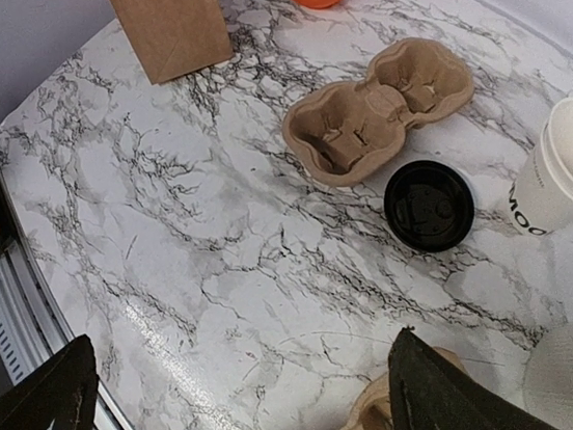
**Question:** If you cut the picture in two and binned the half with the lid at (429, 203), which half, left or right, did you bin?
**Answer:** Right

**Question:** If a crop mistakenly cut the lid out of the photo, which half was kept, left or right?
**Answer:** Left

